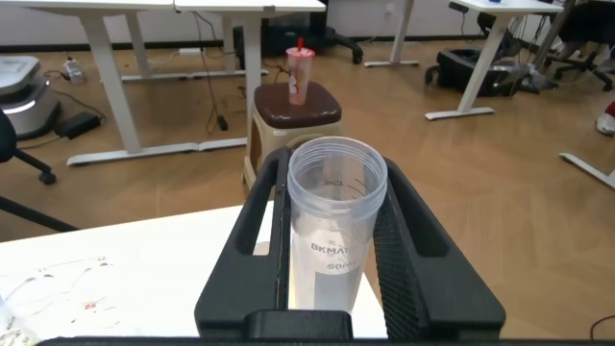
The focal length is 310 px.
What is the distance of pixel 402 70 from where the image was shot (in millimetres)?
2712

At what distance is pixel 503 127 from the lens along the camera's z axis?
82.06 inches

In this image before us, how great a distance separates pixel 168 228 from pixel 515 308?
1.229m

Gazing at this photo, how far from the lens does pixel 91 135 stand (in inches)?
65.23

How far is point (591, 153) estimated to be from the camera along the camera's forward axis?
1929mm

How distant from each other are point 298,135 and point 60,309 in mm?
857

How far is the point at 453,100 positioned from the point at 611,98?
4.989ft

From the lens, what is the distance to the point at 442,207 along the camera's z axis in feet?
4.744

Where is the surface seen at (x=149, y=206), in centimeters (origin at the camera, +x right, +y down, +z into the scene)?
(-65.8, 12.5, 131.1)

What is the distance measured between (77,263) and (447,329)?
33.1 centimetres

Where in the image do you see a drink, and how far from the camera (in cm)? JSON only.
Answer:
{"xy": [300, 73], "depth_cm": 102.0}

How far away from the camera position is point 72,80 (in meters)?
2.095

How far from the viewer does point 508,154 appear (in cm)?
184.2

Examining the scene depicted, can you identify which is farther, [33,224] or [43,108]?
[43,108]

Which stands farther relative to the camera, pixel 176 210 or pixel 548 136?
pixel 548 136

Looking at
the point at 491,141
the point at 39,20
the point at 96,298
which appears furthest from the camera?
the point at 39,20

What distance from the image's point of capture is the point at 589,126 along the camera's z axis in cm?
220.2

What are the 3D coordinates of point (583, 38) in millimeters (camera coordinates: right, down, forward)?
(2352, -1161, 2605)
